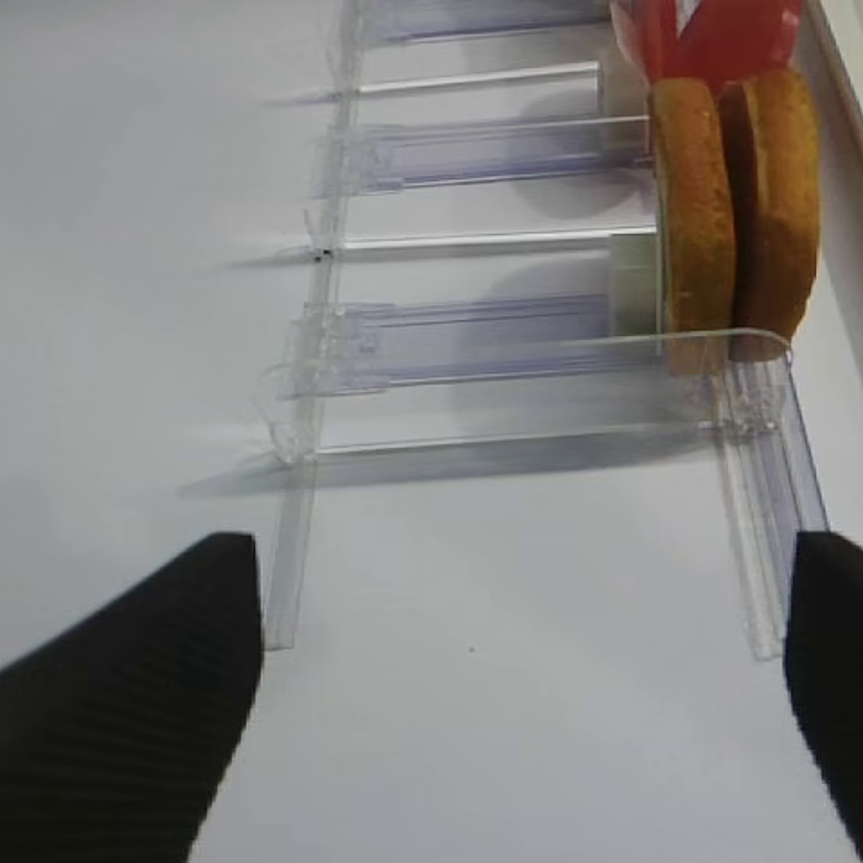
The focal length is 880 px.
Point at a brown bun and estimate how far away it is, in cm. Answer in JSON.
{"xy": [768, 108], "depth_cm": 26.4}
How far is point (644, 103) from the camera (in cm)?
36.6
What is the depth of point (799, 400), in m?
0.33
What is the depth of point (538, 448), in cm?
32.1
